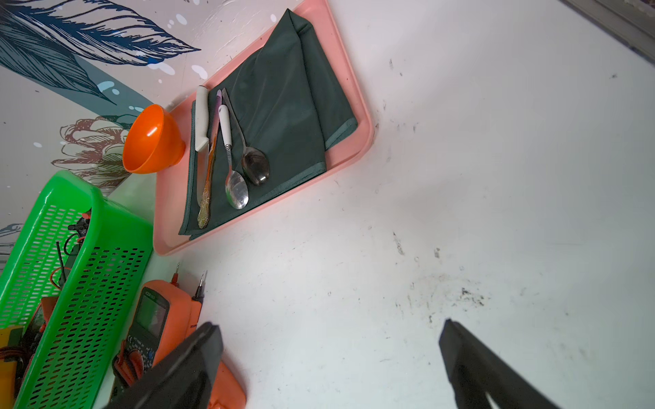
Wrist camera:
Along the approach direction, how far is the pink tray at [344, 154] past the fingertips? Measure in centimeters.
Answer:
19.5 cm
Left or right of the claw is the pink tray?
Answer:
right
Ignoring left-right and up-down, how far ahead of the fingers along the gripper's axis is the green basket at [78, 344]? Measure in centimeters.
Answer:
13.7 cm
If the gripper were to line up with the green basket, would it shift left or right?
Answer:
left
